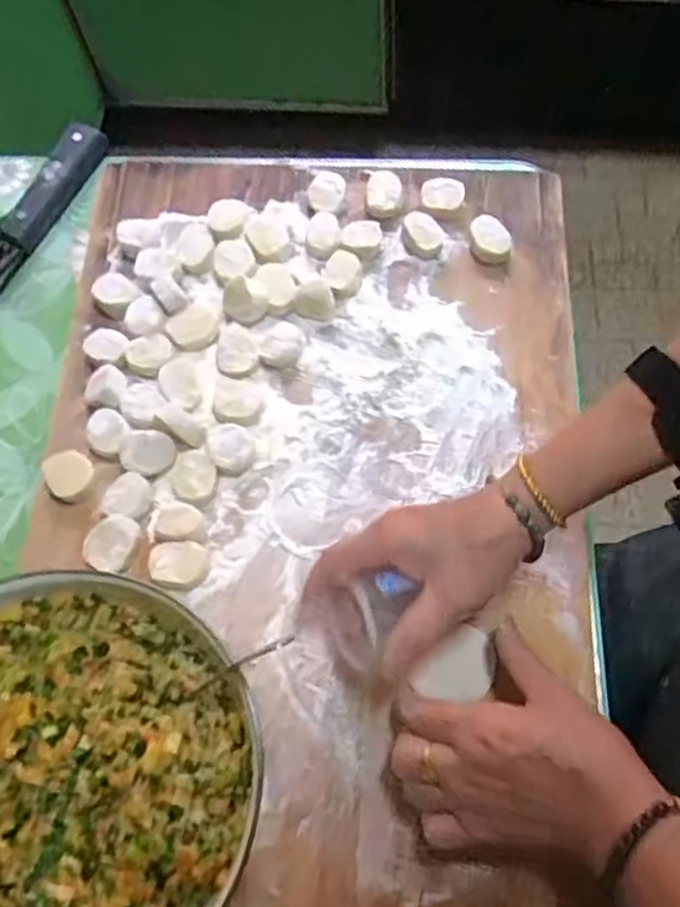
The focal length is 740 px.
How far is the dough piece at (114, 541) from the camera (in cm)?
46.3
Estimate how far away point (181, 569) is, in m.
0.449
